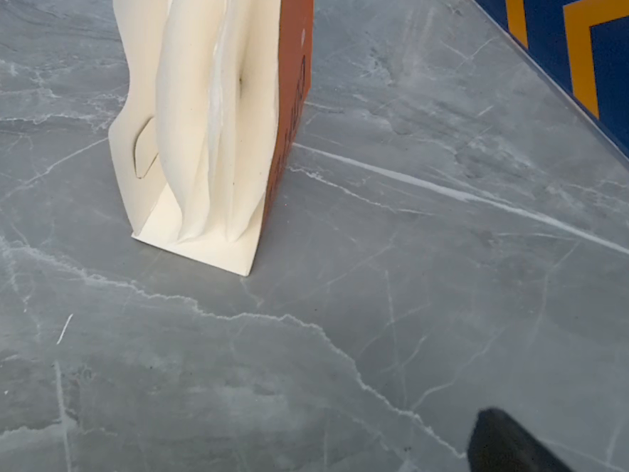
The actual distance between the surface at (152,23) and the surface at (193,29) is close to 18 millimetres.
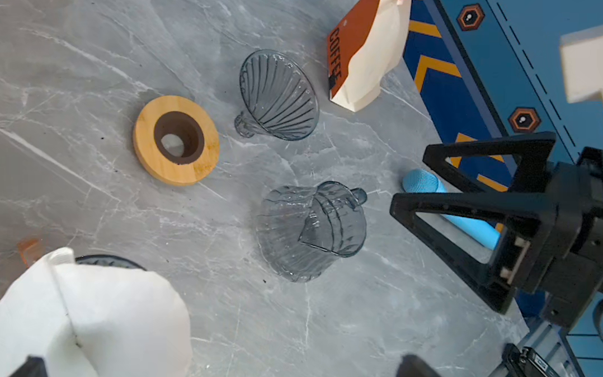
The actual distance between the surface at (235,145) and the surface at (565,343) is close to 691 millimetres.
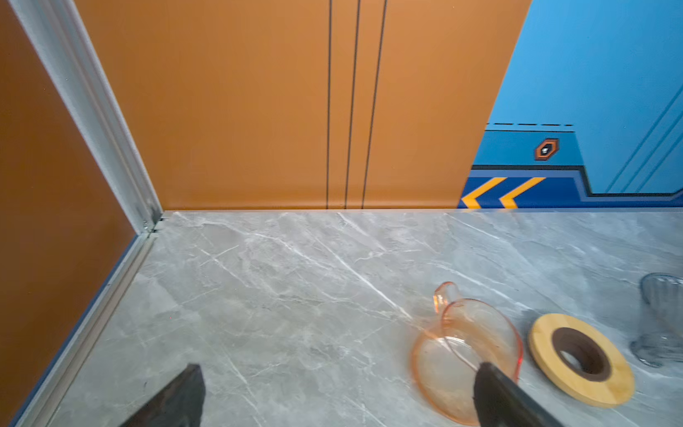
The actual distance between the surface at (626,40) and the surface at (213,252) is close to 708 millimetres.
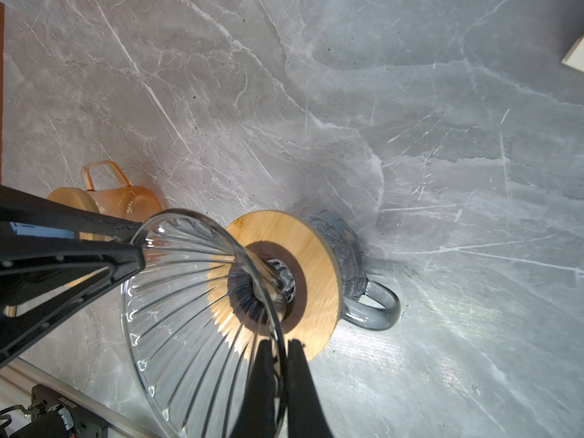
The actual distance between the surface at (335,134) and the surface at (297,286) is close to 161 millimetres.
